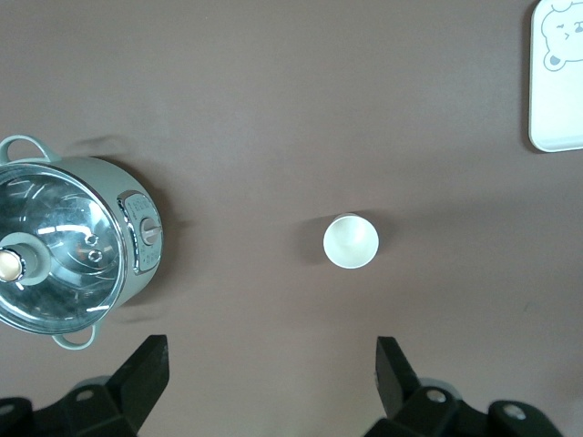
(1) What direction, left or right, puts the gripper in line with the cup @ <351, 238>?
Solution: right
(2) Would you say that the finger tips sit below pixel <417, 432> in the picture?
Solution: no
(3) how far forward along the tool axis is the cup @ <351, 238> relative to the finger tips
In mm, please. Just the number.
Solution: 387
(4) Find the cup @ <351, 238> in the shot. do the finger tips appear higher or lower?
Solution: lower
